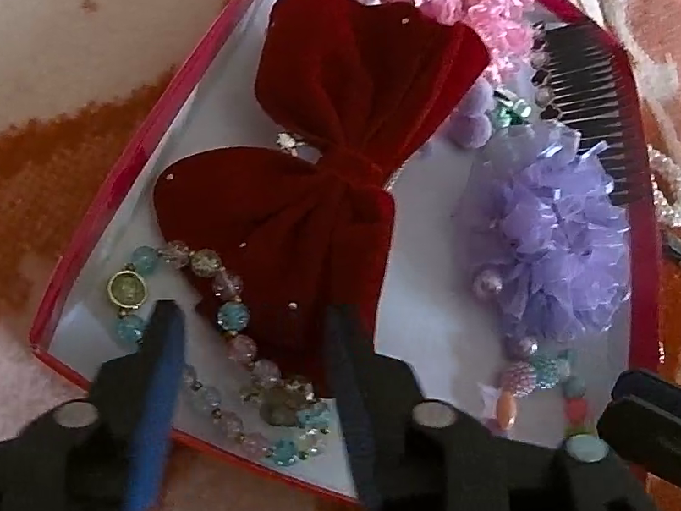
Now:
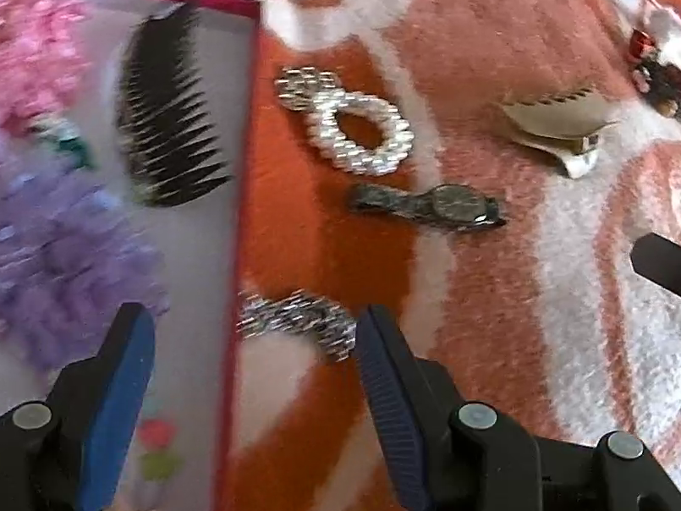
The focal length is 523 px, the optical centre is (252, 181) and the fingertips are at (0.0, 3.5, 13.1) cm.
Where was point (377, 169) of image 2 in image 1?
[673, 222]
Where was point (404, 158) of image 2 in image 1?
out of view
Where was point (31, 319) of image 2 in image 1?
[553, 286]
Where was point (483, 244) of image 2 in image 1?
out of view
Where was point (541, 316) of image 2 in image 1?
out of view
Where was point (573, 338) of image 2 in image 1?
out of view
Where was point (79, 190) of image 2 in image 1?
[597, 175]
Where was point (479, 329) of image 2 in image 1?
out of view
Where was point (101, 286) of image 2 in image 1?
[600, 268]
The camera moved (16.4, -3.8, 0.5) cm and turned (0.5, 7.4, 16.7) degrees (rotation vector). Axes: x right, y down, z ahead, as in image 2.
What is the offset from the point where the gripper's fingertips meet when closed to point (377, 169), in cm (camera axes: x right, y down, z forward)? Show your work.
Match in image 1: (673, 222)
Lens distortion: too large to triangulate
Estimated depth ≈ 28.2 cm
Right of the camera ≈ 6.9 cm
Down from the camera ≈ -0.7 cm
Offset = (right, down, depth) - fingertips = (6.9, -0.7, 28.2) - (0.0, 3.5, 13.1) = (6.9, -4.2, 15.1) cm
Would the fingertips close on that exact spot? no
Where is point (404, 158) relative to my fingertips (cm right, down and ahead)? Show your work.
Match in image 1: out of view, so can't triangulate
Estimated depth ≈ 29.2 cm
Right of the camera ≈ 8.8 cm
Down from the camera ≈ -1.3 cm
Offset = (right, down, depth) - fingertips = (8.8, -1.3, 29.2) - (0.0, 3.5, 13.1) = (8.8, -4.8, 16.1) cm
Would the fingertips close on that exact spot? no
